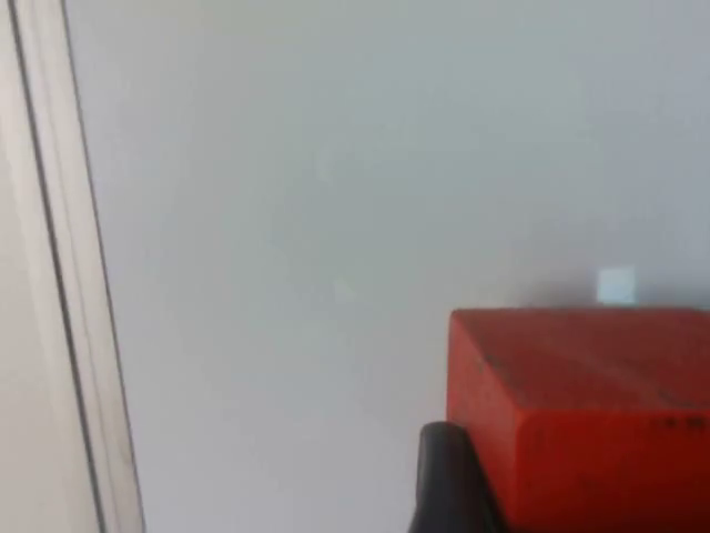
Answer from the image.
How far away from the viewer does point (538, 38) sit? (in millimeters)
~171 mm

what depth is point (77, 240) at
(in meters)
~0.178 m

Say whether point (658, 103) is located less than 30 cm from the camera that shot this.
Yes

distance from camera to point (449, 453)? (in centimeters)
~10.1 cm

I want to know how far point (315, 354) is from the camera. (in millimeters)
~184 mm

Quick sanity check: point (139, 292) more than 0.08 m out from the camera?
Yes

